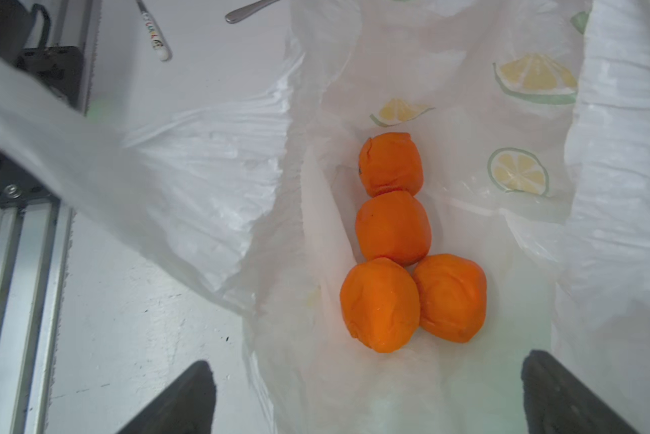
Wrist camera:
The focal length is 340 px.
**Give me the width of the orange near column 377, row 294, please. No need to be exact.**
The breadth of the orange near column 377, row 294 is about 7 cm.

